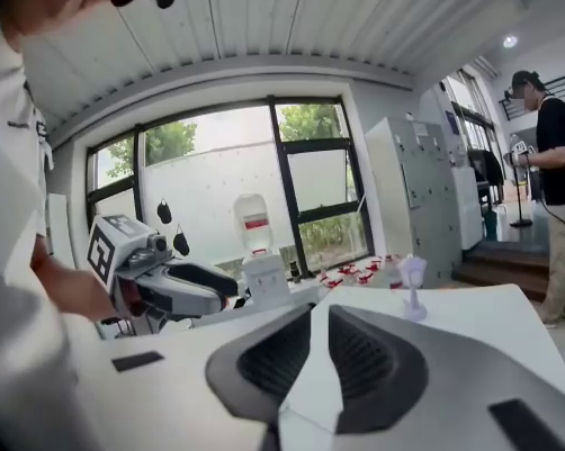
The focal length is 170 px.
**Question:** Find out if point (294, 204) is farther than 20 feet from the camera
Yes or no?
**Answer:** No

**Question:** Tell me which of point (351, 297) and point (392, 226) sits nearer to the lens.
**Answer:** point (351, 297)

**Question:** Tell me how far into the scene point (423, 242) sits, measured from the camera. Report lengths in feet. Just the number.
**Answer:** 4.2

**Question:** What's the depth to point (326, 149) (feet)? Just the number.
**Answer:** 6.3

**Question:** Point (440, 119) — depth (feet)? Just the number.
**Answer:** 5.9

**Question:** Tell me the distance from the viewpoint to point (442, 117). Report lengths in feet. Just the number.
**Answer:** 5.9

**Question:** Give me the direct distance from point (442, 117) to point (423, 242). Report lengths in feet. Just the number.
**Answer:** 8.3

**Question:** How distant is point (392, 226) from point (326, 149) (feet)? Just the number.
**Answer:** 4.0

